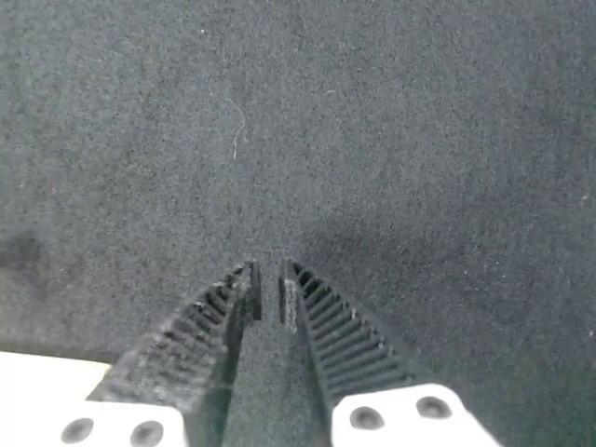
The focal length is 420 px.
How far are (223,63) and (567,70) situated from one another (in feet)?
0.423

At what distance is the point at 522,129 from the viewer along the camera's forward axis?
0.514 feet

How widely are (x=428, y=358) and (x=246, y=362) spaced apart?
6.5cm

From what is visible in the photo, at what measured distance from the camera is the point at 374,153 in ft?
0.510

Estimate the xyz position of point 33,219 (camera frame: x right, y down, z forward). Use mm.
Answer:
(-93, 1, 153)

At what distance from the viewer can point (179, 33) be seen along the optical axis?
0.159 m

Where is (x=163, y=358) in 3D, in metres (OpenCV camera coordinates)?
(-0.027, 0.029, 0.088)

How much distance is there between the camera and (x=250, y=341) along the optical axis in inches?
5.94

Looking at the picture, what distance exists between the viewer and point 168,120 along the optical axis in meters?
0.156

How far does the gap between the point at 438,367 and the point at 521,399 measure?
3.1 centimetres

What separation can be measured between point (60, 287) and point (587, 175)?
0.640ft

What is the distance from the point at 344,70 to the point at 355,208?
5.2cm

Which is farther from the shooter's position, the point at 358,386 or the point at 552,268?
the point at 552,268

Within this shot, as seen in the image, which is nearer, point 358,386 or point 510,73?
point 358,386

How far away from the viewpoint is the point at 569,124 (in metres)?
0.157

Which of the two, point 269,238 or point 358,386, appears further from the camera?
point 269,238

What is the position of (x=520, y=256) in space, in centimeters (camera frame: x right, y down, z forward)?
(8.2, 1.4, 15.4)

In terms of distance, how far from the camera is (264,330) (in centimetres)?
15.1

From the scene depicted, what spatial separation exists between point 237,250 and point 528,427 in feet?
0.397

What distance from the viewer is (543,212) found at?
0.507 feet

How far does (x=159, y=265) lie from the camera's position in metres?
0.152
